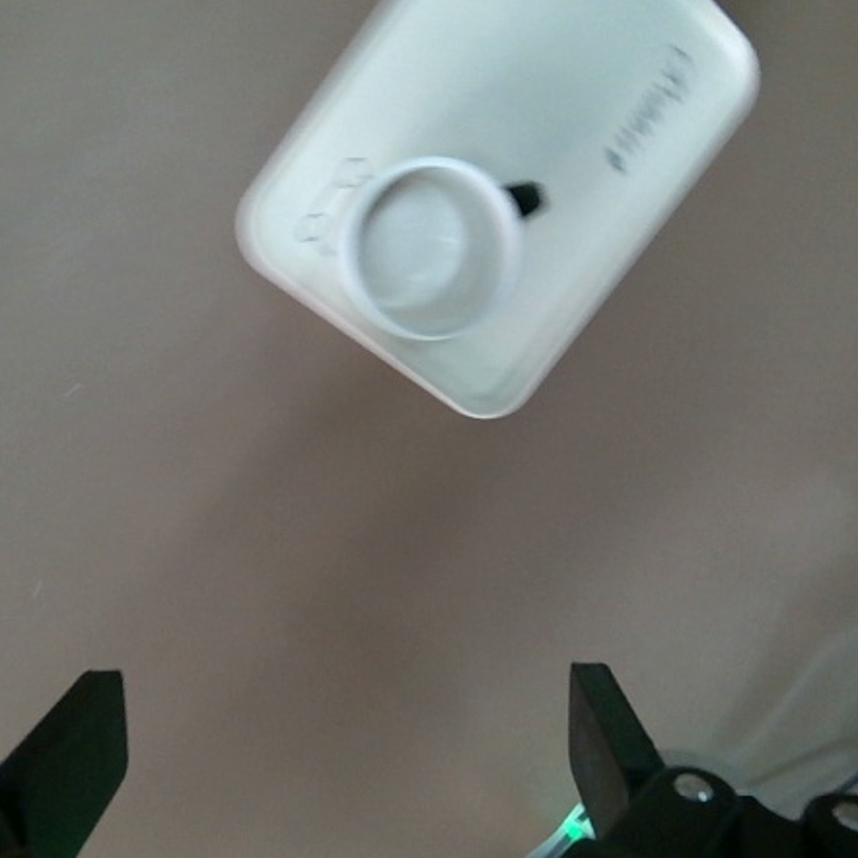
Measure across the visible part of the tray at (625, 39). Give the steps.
Physical size ≈ 23.2 cm
Edges: (360, 33), (650, 239)
Size in the image = √((650 - 360)² + (239 - 33)²) = 356 px
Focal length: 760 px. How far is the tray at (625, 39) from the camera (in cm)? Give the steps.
Depth = focal length × physical size / size in the image = 760 × 23.2 / 356 = 49.5 cm
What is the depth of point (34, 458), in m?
0.461
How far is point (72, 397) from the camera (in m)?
0.458
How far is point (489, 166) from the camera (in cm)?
47.9
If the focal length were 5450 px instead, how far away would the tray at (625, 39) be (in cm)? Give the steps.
Depth = focal length × physical size / size in the image = 5450 × 23.2 / 356 = 355.2 cm
